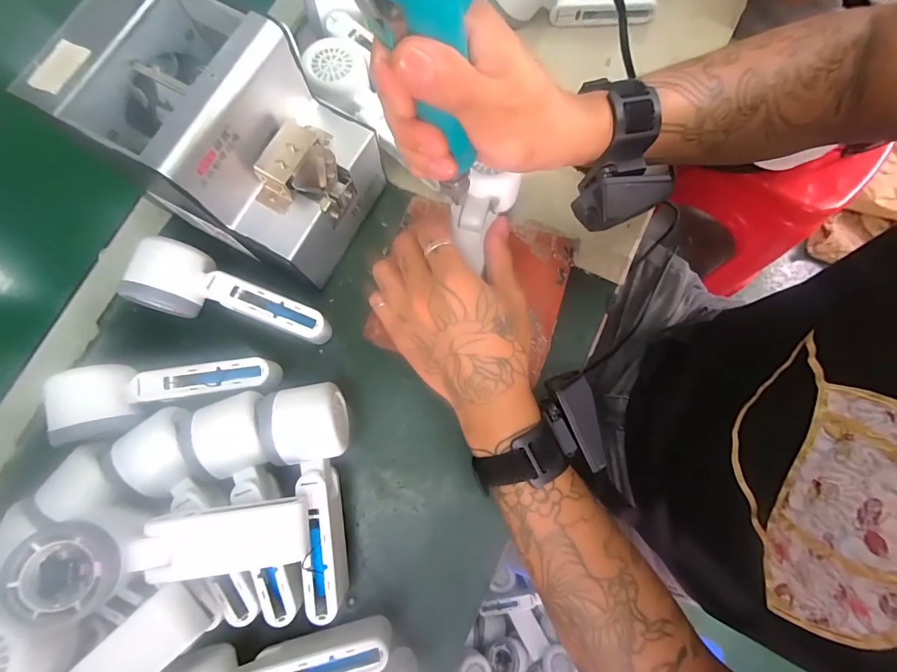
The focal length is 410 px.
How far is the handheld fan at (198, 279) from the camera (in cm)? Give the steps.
Edge pixels: (128, 263), (331, 331)
Real size ≈ 17.8 cm
Apparent size = √((331 − 128)² + (331 − 263)²) = 214 px
Distance from the camera = focal length × real size ÷ apparent size = 410 × 17.8 ÷ 214 = 34.1 cm
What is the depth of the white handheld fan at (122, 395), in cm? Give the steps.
Edge pixels: (44, 411), (281, 369)
Real size ≈ 19.0 cm
Apparent size = √((281 − 44)² + (411 − 369)²) = 241 px
Distance from the camera = focal length × real size ÷ apparent size = 410 × 19.0 ÷ 241 = 32.3 cm
